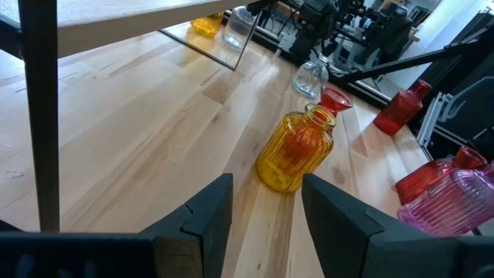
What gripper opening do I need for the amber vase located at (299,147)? 5.8 cm
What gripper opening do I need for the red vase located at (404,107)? 5.7 cm
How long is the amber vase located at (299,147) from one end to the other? 10.1 cm
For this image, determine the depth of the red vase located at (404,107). 53.9 cm
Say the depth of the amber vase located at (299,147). 24.9 cm
